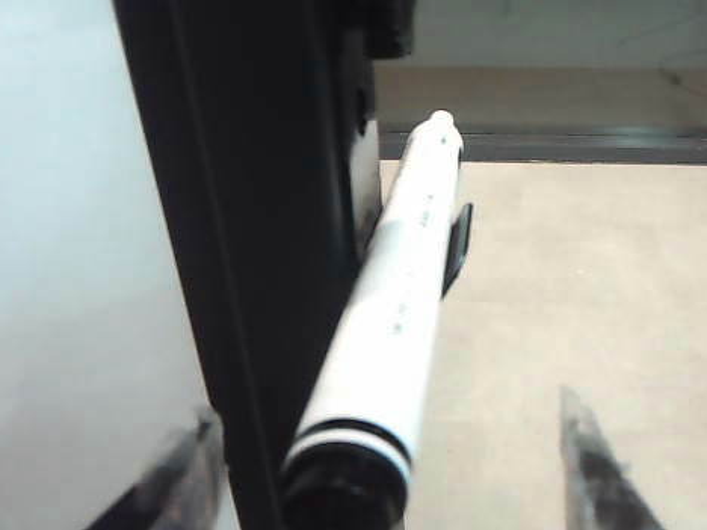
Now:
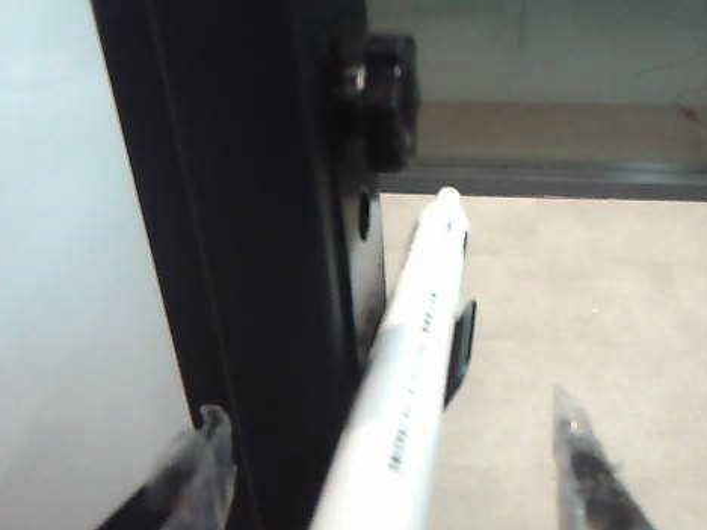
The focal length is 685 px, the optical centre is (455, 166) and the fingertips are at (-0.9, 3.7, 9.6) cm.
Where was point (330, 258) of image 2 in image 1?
[330, 150]
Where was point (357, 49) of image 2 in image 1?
out of view
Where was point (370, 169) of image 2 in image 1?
[369, 59]
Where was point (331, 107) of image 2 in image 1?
out of view
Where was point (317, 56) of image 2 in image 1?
out of view
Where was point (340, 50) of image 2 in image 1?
out of view
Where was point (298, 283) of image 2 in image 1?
[298, 171]
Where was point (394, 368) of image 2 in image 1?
[394, 254]
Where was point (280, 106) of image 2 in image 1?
out of view
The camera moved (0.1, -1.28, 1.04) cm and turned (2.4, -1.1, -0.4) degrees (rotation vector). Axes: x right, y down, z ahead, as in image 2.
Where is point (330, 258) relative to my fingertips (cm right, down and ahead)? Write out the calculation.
Same point in image 1: (330, 150)
Lens distortion: small
With the camera's turn undone = (330, 150) rotated by (-2.4, 1.1, 0.4) degrees = (344, 178)
Disparity in y = 178 - 258 = -80 px
Pixels from centre = 178 - 166 = 12 px
Depth = (focal length · move down - pixels from centre · move ahead) / disparity = (685 · (-1.28) - 12 · 1.04) / (-80) = (-876.8 - 12.48) / (-80) = -889.28 / (-80) = 11.1 cm
Right of the camera = (x - centre x) · depth / focal length = (330 - 455) · 11.1 / 685 = -2.0 cm
Down from the camera = (y - centre y) · depth / focal length = (258 - 166) · 11.1 / 685 = 1.5 cm
From the fingertips = (right, down, depth) - fingertips = (-2.0, 1.5, 11.1) - (-0.9, 3.7, 9.6) = (-1.1, -2.2, 1.5) cm
Between the fingers? no
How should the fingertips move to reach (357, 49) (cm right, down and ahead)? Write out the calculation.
Same point in image 1: out of view, so can't triangulate
Estimated depth ≈ 10.5 cm
Right of the camera = (x - centre x) · depth / focal length = (357 - 455) · 10.5 / 685 = -1.5 cm
Down from the camera = (y - centre y) · depth / focal length = (49 - 166) · 10.5 / 685 = -1.8 cm
From the fingertips = (right, down, depth) - fingertips = (-1.5, -1.8, 10.5) - (-0.9, 3.7, 9.6) = (-0.6, -5.5, 0.9) cm
Between the fingers? no
